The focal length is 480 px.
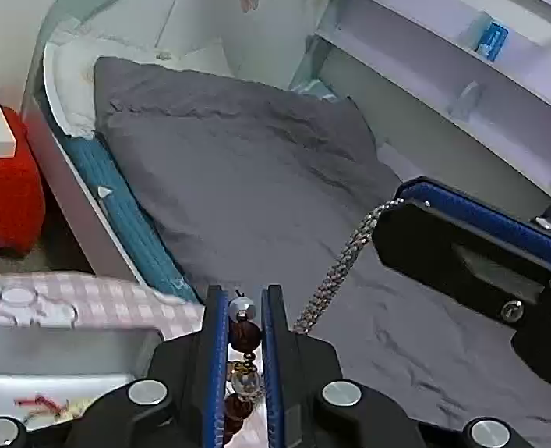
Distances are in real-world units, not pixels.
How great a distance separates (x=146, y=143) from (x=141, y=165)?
72mm

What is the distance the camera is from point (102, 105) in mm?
1156

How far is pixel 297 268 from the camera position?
38.66 inches

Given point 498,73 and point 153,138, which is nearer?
point 153,138

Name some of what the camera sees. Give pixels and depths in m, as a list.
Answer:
- grey duvet (264, 182): 1.201 m
- open metal box (54, 350): 0.306 m

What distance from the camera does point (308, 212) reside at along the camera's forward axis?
117.6cm

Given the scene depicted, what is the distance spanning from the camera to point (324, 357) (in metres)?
0.10

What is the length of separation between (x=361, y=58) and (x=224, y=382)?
183.9 centimetres

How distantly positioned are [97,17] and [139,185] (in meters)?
0.63

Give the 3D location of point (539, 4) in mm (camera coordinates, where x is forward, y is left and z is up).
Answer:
(1369, -936, 732)

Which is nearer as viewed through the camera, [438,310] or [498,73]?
[438,310]

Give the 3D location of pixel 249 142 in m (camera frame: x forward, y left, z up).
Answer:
(1.328, 0.071, 0.226)

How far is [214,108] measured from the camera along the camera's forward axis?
1.35 metres

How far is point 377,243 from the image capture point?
0.391 ft

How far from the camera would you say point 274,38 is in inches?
70.90

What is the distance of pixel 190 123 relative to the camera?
1261 mm

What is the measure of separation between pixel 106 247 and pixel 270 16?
1.16 meters

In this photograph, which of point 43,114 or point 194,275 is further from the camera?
point 43,114
